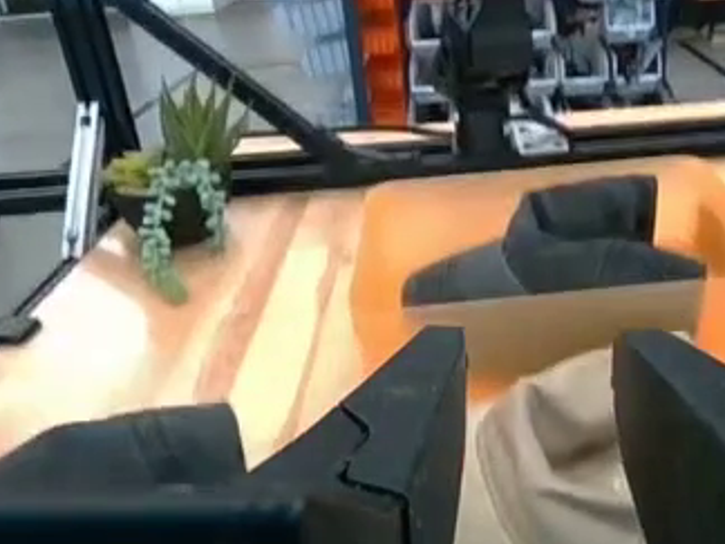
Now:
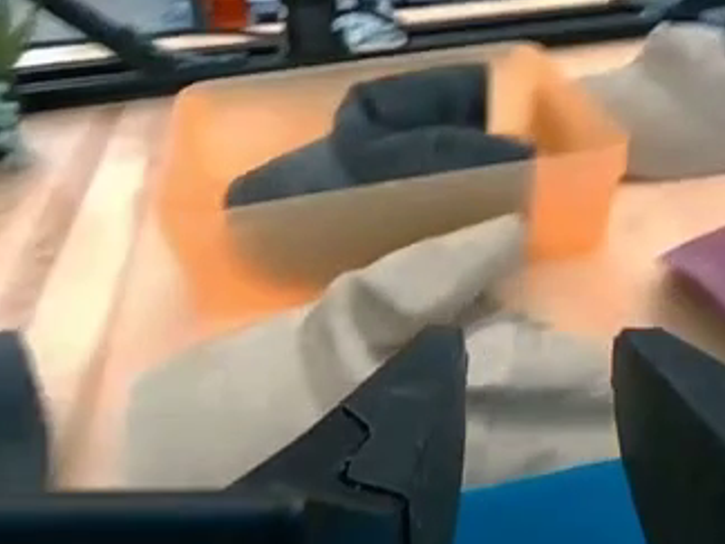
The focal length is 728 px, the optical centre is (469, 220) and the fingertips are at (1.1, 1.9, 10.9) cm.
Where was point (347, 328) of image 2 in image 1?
[525, 433]
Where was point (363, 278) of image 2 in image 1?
[537, 385]
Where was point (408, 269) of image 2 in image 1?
[579, 379]
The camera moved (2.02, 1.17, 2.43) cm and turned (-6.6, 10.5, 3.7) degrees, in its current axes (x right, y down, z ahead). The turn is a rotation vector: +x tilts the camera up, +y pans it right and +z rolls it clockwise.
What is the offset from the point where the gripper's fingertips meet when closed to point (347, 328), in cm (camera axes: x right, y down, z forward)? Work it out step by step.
Match in image 1: (525, 433)
Lens distortion: small
Corrected for the turn = (525, 433) rotated by (6.6, -10.5, -3.7) degrees = (402, 345)
Disparity in x = 402 - 347 = 55 px
Pixels from centre = 402 - 469 = -67 px
Depth = (focal length * move right - pixels from centre * move ahead) / disparity = (728 * 2.02 - (-67) * 2.43) / 55 = (1470.56 - (-162.81)) / 55 = 1633.37 / 55 = 29.7 cm
Right of the camera = (x - centre x) * depth / focal length = (347 - 469) * 29.7 / 728 = -5.0 cm
Down from the camera = (y - centre y) * depth / focal length = (328 - 220) * 29.7 / 728 = 4.4 cm
Offset = (right, down, depth) - fingertips = (-5.0, 4.4, 29.7) - (1.1, 1.9, 10.9) = (-6.1, 2.5, 18.8) cm
Would the fingertips close on that exact spot? no
